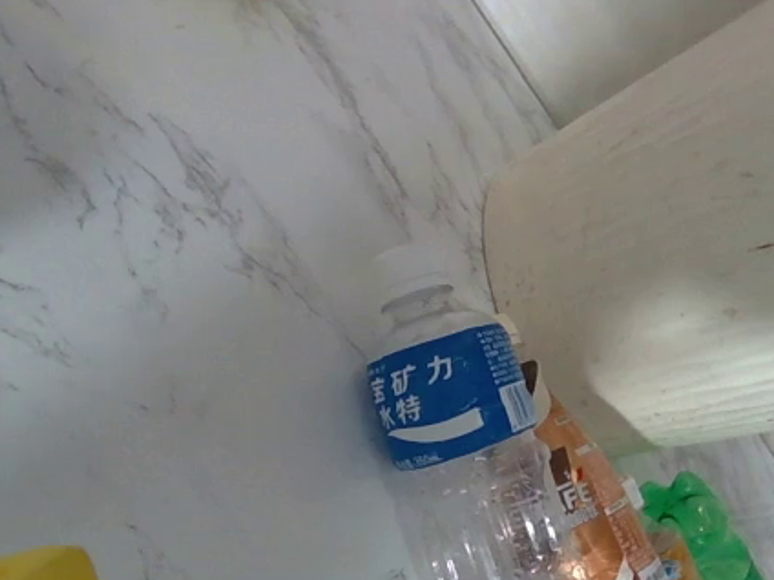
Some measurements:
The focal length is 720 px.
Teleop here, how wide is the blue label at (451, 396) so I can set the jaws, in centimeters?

approx. 6.0 cm

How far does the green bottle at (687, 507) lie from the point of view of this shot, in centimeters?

approx. 45.1 cm

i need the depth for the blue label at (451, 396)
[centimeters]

approx. 27.4 cm

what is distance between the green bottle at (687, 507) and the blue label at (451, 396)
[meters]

approx. 0.244 m

